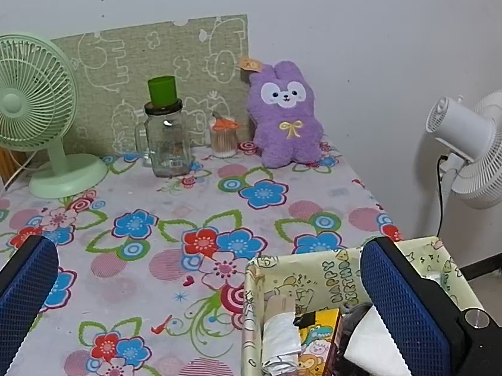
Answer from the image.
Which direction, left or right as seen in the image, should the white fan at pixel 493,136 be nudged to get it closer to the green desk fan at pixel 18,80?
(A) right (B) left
(B) left
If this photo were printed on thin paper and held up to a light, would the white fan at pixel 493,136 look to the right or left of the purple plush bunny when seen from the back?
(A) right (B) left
(B) left
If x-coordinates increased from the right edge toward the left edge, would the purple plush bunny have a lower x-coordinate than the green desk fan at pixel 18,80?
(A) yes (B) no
(A) yes
